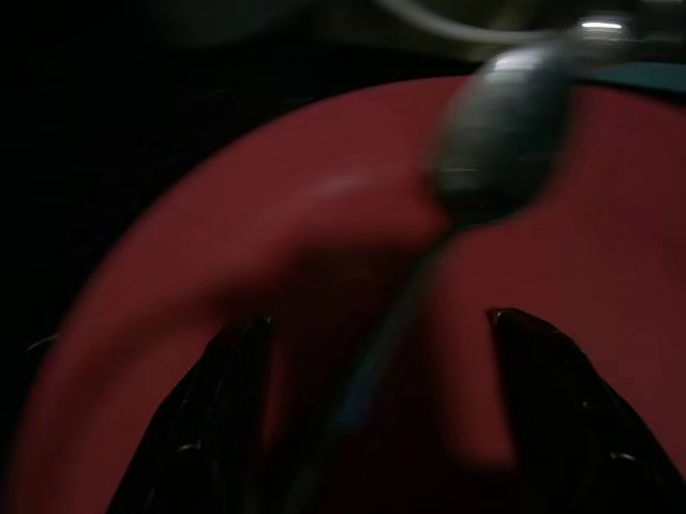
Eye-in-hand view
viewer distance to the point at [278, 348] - 11.7 centimetres.
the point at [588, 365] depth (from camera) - 8.0 centimetres.
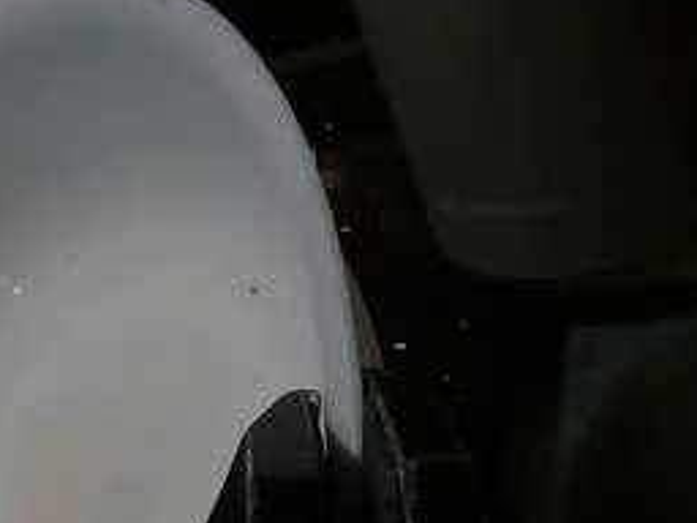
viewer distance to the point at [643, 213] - 37.0 centimetres.
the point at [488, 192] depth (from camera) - 37.5 centimetres.
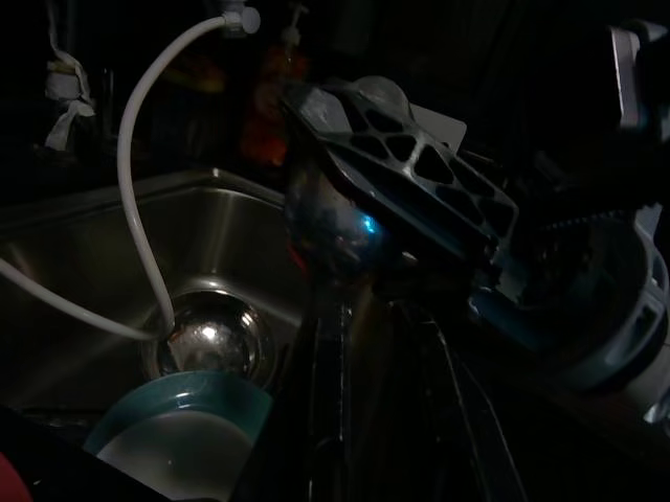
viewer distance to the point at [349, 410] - 6.9 centimetres.
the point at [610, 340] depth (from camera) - 12.7 centimetres.
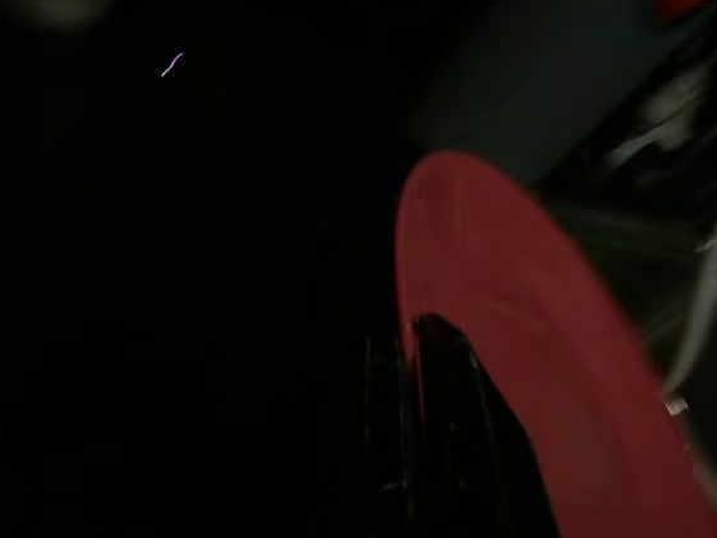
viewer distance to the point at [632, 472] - 19.5 centimetres.
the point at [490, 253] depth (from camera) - 19.1 centimetres.
